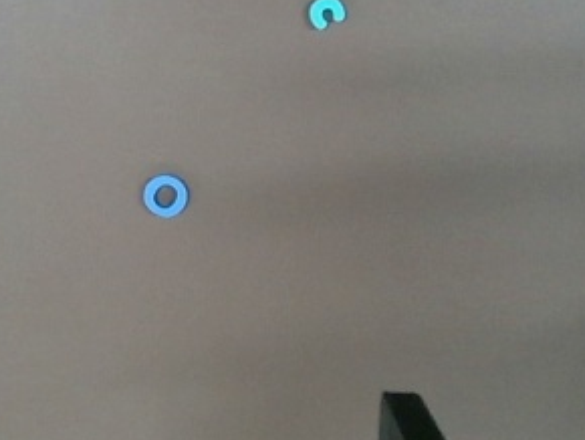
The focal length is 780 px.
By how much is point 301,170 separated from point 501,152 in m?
0.157

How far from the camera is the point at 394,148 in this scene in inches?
24.22

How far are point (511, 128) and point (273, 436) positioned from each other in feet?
1.026

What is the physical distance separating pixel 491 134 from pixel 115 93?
0.291 m

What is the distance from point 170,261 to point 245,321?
0.078m

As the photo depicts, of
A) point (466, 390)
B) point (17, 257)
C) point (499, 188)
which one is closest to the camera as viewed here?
point (17, 257)

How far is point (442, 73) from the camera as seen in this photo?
0.605 meters

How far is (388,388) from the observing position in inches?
26.30

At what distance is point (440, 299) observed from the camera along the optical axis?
65.4cm

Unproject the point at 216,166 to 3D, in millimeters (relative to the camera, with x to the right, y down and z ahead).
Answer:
(-59, -41, 598)

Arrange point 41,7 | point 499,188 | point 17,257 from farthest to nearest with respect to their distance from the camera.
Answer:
point 499,188, point 17,257, point 41,7

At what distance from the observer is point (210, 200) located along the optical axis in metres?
0.605

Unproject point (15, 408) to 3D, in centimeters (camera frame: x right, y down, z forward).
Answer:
(-22.4, 15.2, 62.7)

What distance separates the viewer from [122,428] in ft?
2.114

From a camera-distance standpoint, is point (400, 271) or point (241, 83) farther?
point (400, 271)

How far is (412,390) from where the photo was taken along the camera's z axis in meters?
0.672

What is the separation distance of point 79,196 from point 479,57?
32.3cm

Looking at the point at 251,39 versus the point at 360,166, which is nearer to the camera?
the point at 251,39

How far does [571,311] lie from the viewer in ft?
2.210

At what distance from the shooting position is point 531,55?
0.611 meters

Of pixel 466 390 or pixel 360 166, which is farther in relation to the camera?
pixel 466 390

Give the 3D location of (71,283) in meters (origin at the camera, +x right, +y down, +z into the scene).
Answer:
(-0.173, 0.050, 0.606)

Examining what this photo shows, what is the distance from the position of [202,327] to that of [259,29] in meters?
0.239
